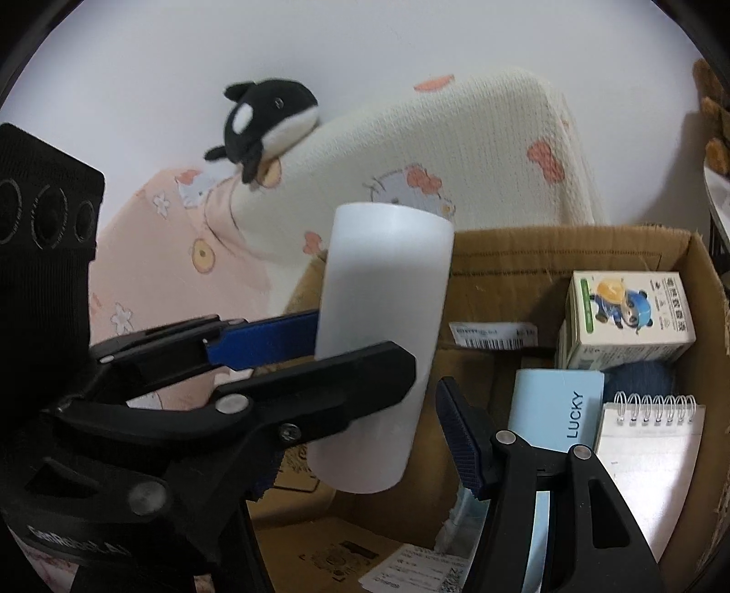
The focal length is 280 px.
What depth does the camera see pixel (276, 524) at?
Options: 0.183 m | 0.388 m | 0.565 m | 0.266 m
0.183 m
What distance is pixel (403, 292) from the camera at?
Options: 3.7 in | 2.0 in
3.7 in
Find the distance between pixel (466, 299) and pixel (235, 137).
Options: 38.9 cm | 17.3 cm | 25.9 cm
38.9 cm
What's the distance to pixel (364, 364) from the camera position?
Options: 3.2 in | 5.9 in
3.2 in
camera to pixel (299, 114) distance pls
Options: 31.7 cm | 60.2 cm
31.7 cm
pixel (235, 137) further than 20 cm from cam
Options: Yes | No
Yes
